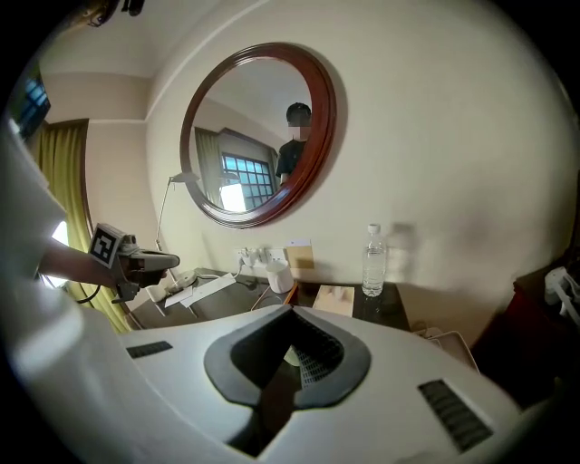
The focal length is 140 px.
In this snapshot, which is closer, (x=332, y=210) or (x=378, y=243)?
(x=378, y=243)

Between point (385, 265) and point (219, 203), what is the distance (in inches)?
27.71

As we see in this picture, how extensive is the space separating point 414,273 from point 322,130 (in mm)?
522

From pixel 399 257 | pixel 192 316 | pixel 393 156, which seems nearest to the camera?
pixel 393 156

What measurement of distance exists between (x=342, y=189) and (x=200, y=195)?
2.118 ft

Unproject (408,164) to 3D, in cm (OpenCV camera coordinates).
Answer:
(31.3, -18.8, 28.2)

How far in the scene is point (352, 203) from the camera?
1.234 feet

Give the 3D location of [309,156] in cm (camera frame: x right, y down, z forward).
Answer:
(4.8, -22.0, 35.7)

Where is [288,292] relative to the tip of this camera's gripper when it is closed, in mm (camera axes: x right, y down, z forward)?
(-6, 147, 341)

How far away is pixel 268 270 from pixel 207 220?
477 millimetres

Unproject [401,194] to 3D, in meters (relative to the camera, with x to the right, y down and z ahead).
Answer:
(0.301, -0.110, 0.315)

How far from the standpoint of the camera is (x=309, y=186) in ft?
1.302

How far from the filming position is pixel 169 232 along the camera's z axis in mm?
935

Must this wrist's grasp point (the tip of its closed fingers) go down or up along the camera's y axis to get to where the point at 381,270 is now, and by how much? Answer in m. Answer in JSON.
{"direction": "down", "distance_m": 0.049}

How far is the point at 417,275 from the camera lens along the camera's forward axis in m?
0.352

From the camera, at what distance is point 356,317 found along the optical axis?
310mm

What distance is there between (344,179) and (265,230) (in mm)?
336

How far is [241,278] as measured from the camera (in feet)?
2.038

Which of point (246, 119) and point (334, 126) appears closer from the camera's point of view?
point (334, 126)

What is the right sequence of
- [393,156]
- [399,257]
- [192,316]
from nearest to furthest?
[393,156] → [399,257] → [192,316]

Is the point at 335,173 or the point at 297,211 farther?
the point at 297,211

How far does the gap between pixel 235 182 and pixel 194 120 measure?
483 millimetres

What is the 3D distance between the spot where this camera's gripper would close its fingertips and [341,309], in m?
0.308

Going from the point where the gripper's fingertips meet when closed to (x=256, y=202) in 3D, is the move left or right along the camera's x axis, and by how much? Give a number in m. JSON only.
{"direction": "left", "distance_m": 0.125}

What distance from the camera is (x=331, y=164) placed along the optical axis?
1.197 ft

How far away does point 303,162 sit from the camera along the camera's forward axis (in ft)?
1.215

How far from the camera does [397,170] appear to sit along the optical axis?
30.0cm
